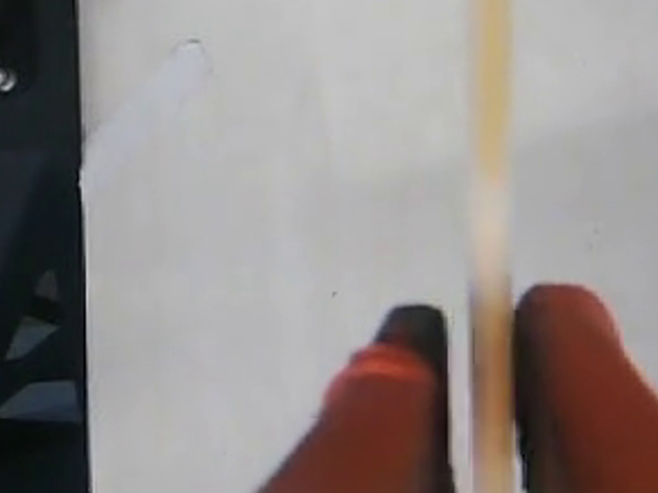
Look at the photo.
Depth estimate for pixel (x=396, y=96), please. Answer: about 38.3 centimeters
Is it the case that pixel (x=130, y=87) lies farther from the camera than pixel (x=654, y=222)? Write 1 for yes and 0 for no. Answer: 1
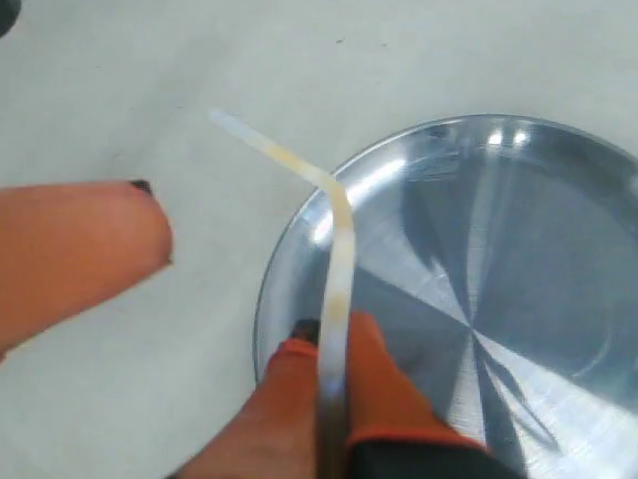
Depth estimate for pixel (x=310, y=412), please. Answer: about 8.1 centimeters
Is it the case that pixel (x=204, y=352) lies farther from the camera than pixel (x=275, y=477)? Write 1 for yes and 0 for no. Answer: 1
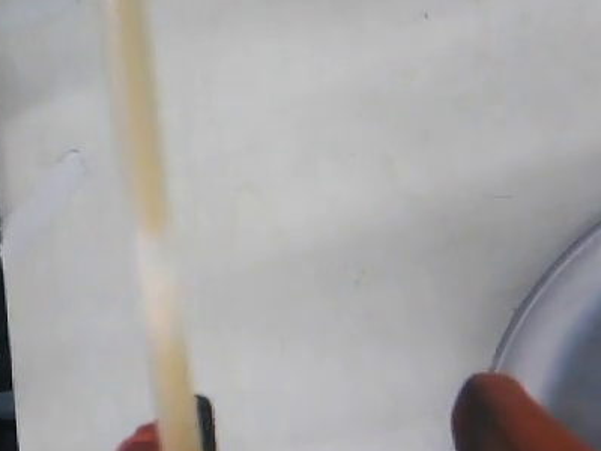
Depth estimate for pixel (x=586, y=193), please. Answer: about 30.3 centimeters
